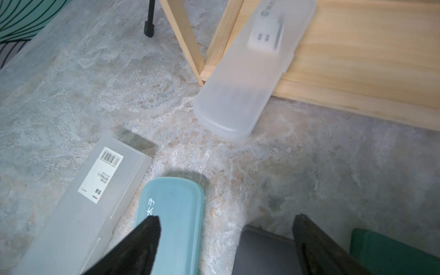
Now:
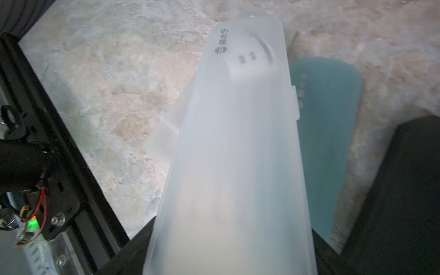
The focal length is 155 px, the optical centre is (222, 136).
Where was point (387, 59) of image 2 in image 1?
[228, 162]
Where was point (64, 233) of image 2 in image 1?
out of view
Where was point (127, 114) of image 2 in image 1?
out of view
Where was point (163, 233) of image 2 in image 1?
moved
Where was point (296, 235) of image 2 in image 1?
moved
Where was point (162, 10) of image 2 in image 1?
[39, 138]
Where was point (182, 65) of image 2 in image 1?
[54, 194]
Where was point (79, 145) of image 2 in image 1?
out of view
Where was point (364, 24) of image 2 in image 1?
[208, 132]
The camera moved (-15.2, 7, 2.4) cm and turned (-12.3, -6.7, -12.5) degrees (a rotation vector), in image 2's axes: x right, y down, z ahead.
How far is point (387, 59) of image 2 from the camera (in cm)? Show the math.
In image 1: (228, 162)
Lens distortion: small, but non-square pixels can throw off triangulation
Depth ~ 16.8 cm
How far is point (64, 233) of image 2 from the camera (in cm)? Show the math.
In image 1: out of view, so can't triangulate
Depth ~ 20.8 cm
